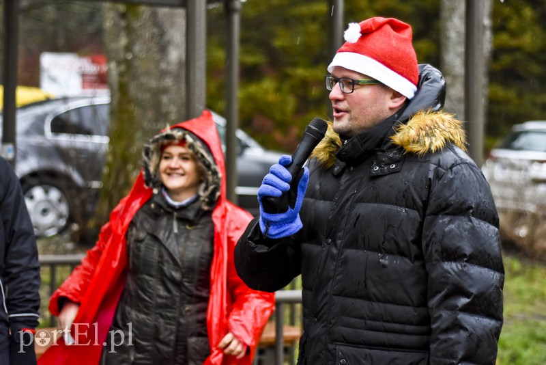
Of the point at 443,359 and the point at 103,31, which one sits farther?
the point at 103,31

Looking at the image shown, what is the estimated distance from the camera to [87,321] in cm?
696

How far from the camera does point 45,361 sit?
7187 mm

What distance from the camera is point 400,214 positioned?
4766 millimetres

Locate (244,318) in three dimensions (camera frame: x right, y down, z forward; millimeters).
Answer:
(-122, 587, 6559)

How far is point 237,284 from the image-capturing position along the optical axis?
684cm

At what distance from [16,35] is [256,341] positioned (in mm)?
4181

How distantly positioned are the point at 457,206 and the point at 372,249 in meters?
0.36

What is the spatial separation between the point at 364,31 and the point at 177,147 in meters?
2.17

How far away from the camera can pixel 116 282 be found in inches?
280

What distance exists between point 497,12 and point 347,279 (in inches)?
1481

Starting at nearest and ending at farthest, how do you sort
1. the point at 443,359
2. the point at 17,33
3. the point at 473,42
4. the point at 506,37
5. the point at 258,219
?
the point at 443,359
the point at 258,219
the point at 473,42
the point at 17,33
the point at 506,37

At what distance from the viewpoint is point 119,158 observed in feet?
52.8

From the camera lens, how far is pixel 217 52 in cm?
4119

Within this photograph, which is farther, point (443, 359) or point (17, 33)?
point (17, 33)

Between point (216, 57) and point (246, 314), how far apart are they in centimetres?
3438

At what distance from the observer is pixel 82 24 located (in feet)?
164

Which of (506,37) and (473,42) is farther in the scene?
(506,37)

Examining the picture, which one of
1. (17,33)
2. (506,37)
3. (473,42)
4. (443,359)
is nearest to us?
(443,359)

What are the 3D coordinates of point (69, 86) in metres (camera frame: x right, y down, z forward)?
(-3.80, -1.79, 28.48)

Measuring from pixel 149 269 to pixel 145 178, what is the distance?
603 mm

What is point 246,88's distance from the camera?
1596 inches

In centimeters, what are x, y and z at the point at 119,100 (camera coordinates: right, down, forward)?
(-161, -86, 1602)
